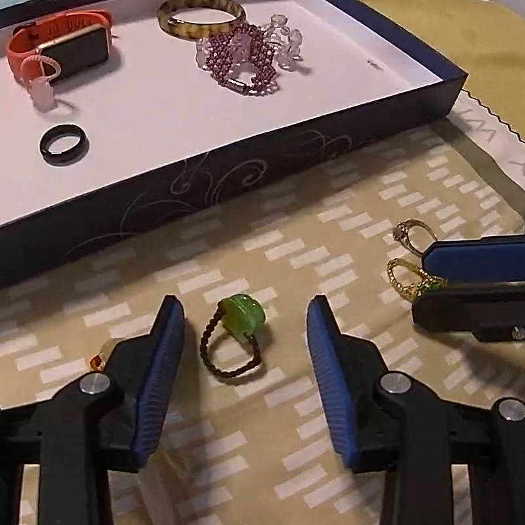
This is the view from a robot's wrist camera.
Which sits closer to the frame's right border: the green jade pendant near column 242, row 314 or the orange watch? Answer: the green jade pendant
After the green jade pendant and the orange watch trade places, the orange watch ends up on which side of where it started in the image, right or left? Answer: right
Treating the image as a 2D array with row 0 at the bottom, is the orange watch in a higher-numbered row than the green jade pendant? Answer: yes
